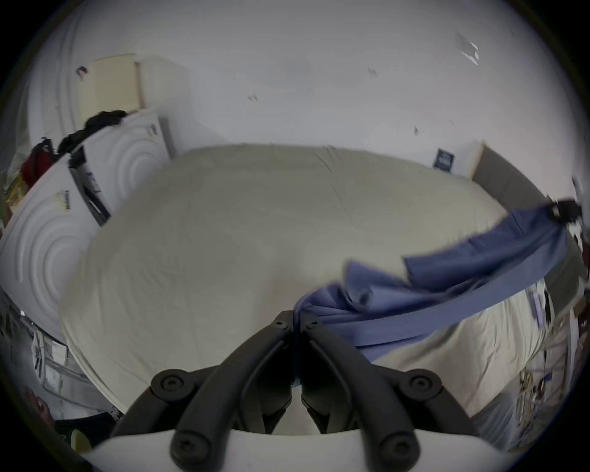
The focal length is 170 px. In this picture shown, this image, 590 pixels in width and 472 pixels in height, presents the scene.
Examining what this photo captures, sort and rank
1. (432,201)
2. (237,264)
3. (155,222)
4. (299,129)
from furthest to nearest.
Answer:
(299,129) → (432,201) → (155,222) → (237,264)

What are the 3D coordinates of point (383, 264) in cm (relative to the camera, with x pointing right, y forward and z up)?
(22.2, 40.4, -7.1)

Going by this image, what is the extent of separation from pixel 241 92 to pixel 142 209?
81.9cm

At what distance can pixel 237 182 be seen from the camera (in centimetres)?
66.4

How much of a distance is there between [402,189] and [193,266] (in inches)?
34.29

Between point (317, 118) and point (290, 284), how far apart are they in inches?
35.98

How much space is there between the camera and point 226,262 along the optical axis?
15.03 inches

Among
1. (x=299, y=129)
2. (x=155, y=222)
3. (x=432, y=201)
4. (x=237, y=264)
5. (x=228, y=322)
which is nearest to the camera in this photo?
(x=228, y=322)

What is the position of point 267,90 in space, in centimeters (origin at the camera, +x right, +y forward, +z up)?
(-15.5, 74.5, 82.1)

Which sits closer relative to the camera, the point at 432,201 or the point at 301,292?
the point at 301,292

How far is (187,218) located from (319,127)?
32.83 inches

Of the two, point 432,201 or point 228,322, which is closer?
point 228,322

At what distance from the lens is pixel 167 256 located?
37.9cm

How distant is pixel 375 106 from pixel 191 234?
107.1cm

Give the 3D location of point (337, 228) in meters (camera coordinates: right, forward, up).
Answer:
(0.122, 0.491, 0.025)

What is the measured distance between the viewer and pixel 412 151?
852 millimetres

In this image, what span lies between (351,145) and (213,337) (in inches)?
42.75

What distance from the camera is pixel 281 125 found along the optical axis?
0.89 metres

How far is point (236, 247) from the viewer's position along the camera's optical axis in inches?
16.45

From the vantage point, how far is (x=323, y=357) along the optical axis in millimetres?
65

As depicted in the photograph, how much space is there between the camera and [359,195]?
25.19 inches

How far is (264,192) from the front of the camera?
0.61 m

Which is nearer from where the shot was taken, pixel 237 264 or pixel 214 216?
pixel 237 264
